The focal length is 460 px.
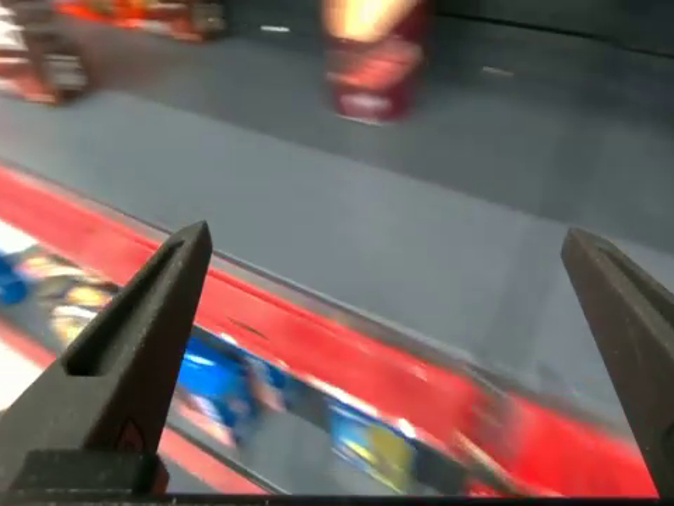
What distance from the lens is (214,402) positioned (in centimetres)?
54.4

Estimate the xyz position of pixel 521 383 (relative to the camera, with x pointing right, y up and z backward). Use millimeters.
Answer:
(92, -64, -223)

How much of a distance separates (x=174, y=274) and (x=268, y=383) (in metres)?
0.549

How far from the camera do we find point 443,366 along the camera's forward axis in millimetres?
240

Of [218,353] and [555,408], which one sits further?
[218,353]

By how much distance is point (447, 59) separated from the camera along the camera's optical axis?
0.453 m

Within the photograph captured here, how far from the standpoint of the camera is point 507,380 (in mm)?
226

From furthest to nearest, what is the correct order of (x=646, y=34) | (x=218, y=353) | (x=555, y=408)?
(x=218, y=353)
(x=646, y=34)
(x=555, y=408)

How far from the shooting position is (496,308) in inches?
9.87

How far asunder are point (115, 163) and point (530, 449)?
35.3cm

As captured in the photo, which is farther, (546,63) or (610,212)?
(546,63)

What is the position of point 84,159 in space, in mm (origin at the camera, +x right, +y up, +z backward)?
(-202, 75, -379)

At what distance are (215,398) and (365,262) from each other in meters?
0.348

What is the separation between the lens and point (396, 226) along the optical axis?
0.301 m

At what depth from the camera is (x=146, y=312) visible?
93 millimetres

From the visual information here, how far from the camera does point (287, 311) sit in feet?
0.907

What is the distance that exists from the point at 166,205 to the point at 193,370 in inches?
11.08

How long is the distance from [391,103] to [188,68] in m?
0.244

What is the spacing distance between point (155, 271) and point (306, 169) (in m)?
0.258

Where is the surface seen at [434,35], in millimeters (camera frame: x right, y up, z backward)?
(99, 218, -457)

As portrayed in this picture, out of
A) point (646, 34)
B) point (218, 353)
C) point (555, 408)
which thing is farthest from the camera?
point (218, 353)

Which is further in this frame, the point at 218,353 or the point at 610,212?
the point at 218,353

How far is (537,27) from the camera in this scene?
1.353ft
